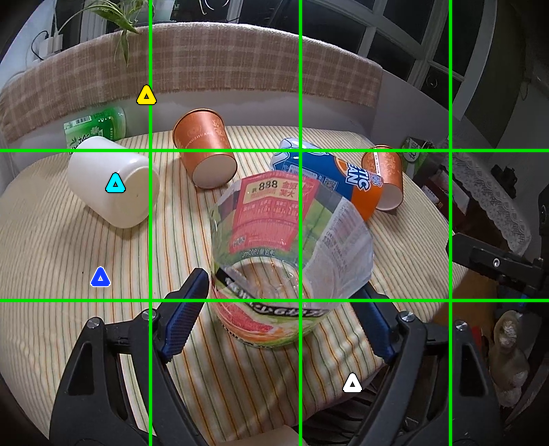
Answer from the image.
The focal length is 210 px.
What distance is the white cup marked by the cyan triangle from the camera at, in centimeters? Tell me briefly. Its depth is about 12.9cm.
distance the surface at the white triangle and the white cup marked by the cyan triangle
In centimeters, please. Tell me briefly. Around 24.8cm, point to point.
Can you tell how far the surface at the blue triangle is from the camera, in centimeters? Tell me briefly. 13.3cm or so.
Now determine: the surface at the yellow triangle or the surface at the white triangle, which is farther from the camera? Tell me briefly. It's the surface at the yellow triangle.
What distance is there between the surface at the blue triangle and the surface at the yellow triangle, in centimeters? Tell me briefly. Looks like 31.1cm.
